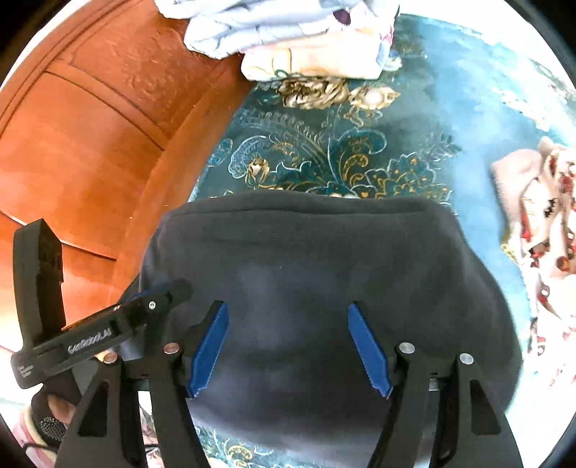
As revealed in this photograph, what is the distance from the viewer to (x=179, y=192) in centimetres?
48.1

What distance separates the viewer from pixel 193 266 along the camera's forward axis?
0.197m

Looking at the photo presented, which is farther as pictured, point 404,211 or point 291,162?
point 291,162

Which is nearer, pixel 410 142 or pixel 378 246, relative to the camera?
pixel 378 246

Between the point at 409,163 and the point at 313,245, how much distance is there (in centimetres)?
31.2

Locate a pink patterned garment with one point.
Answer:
[540, 230]

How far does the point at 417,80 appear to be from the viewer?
1.216 feet

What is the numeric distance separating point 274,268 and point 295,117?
1.467 feet

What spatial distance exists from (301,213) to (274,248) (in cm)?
3.1

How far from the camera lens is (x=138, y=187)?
38.1 cm

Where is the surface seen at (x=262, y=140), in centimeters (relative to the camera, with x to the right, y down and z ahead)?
(-5.6, -25.2, 47.9)

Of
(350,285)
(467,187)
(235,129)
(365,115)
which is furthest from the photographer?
(235,129)

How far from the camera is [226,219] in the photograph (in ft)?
0.602

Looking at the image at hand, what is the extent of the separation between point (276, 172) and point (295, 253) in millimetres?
334

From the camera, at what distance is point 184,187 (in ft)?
1.614

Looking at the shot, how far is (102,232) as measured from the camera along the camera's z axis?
0.325 meters

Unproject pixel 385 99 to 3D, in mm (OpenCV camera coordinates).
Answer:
(227, -338, 388)

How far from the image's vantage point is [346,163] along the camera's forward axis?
382mm
